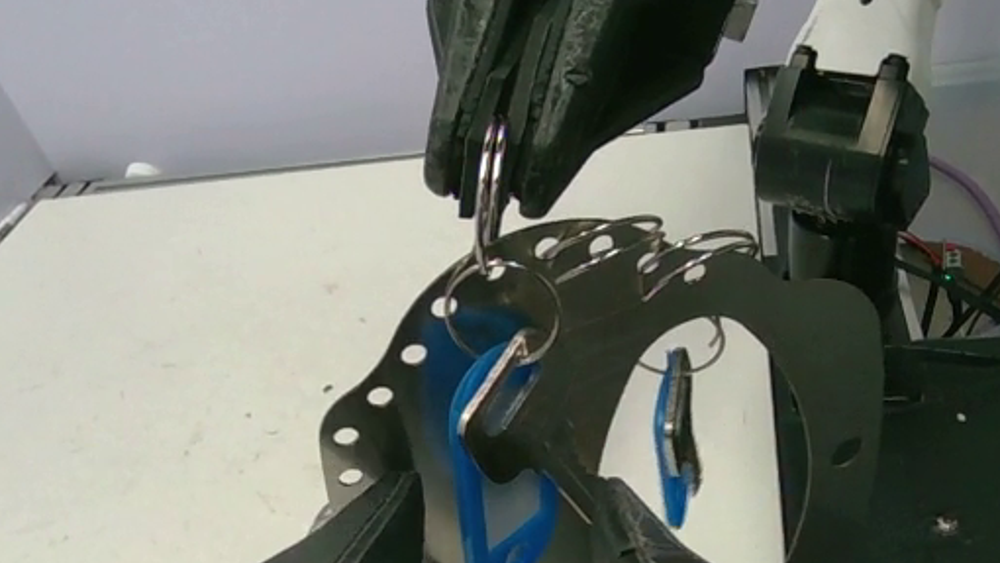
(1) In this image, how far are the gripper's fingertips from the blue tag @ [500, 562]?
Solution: 1.3 cm.
